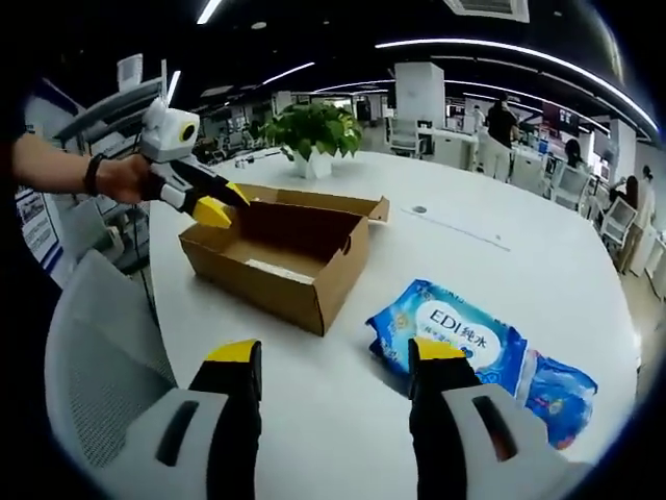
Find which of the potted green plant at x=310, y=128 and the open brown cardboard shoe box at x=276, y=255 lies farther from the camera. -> the potted green plant
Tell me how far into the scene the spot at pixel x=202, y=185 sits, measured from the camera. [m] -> 0.26m
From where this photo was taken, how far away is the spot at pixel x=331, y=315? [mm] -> 259mm
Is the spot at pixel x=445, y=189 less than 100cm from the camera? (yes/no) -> yes
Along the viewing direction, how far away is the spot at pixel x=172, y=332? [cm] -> 25cm
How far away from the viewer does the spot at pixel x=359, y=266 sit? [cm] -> 32cm
